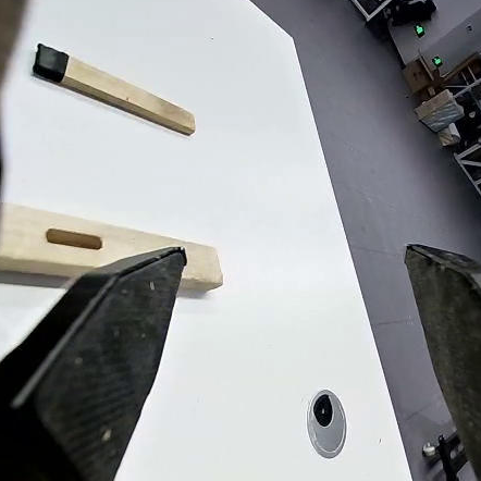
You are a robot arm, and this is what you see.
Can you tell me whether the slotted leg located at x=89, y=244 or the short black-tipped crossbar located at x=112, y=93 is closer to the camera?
the slotted leg
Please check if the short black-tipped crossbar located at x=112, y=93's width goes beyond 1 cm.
yes
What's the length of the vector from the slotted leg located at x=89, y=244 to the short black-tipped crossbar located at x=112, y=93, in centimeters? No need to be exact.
15 cm
